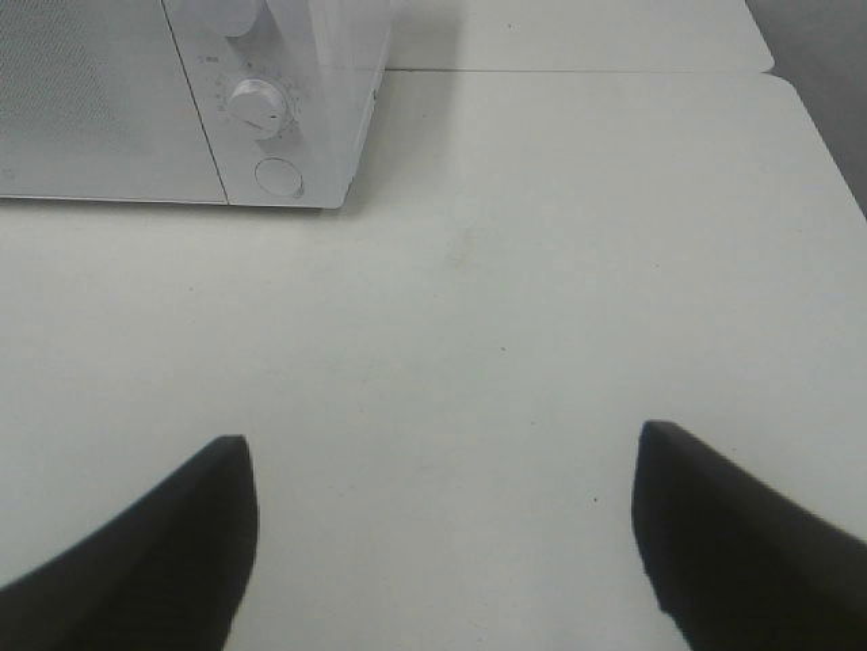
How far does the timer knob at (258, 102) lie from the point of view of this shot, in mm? ~443 mm
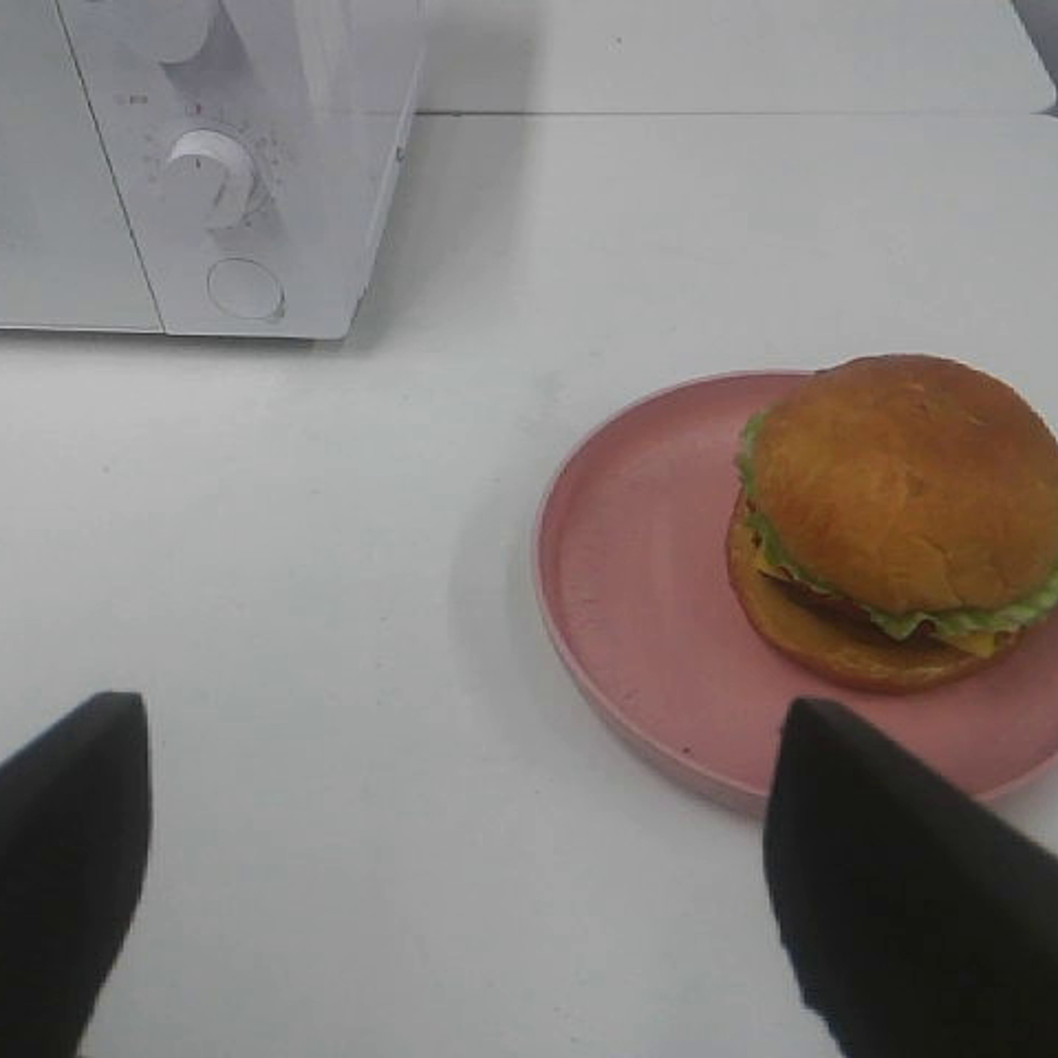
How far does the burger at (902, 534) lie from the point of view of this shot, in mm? ~334 mm
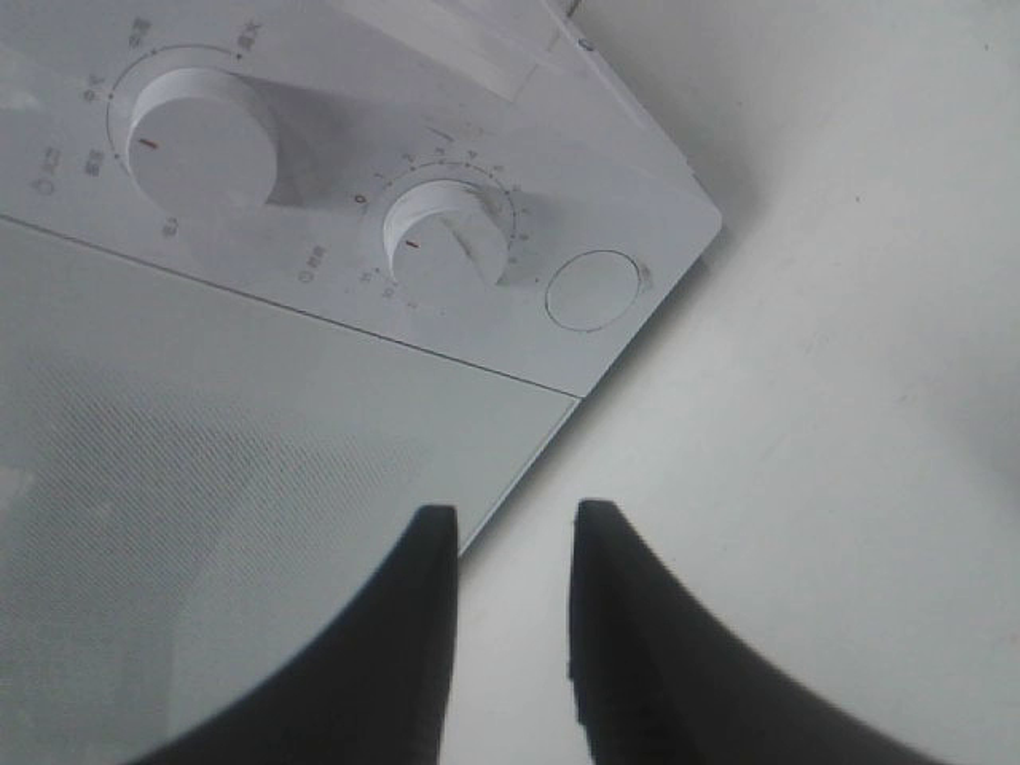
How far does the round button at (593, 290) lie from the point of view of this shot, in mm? ~279 mm
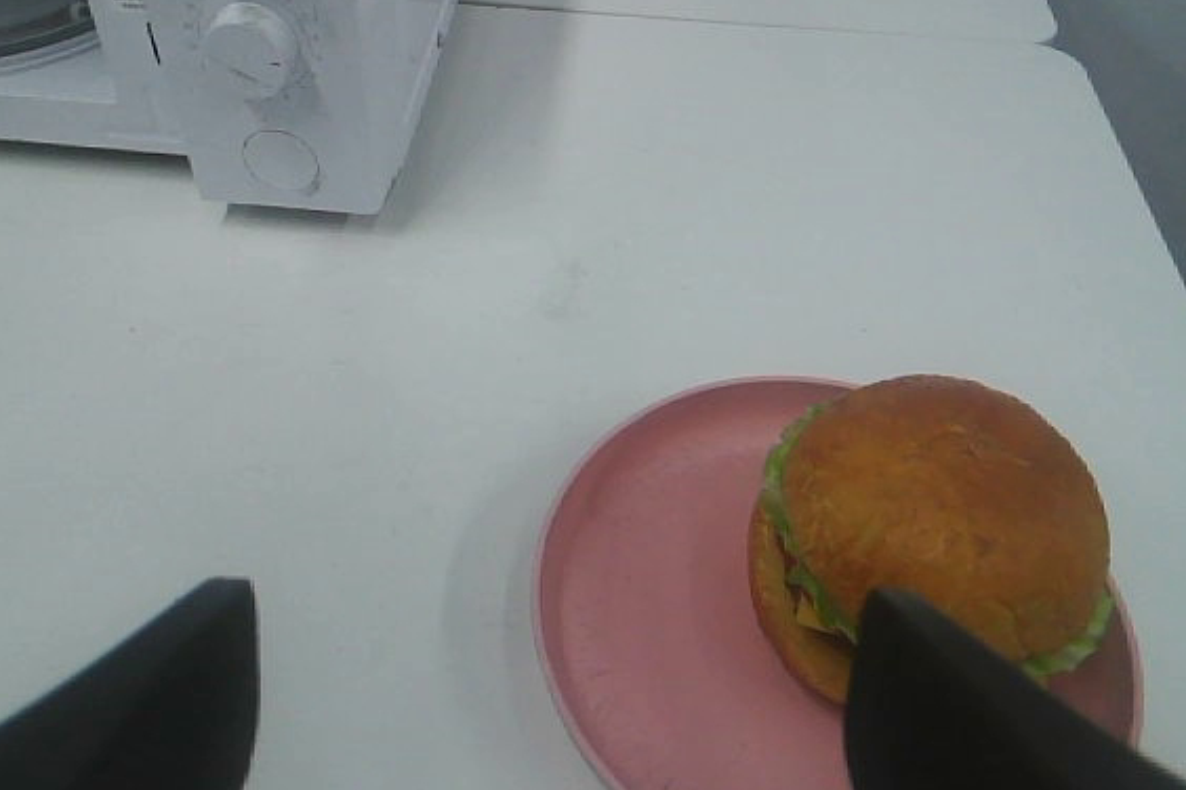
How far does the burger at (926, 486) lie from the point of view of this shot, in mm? ~314 mm
